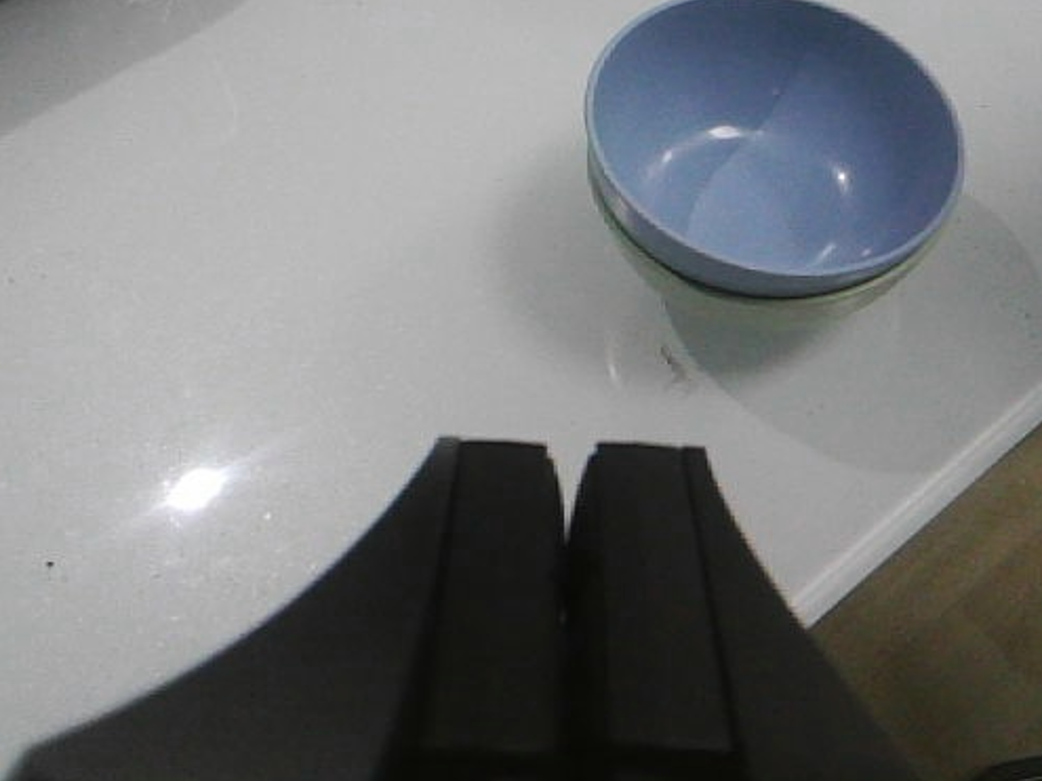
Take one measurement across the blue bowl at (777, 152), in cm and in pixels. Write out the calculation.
Actual span: about 12.9 cm
Edges: (590, 144), (960, 144)
Apparent span = 960 - 590 = 370 px
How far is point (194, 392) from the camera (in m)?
0.404
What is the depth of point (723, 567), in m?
0.092
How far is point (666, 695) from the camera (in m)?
0.076
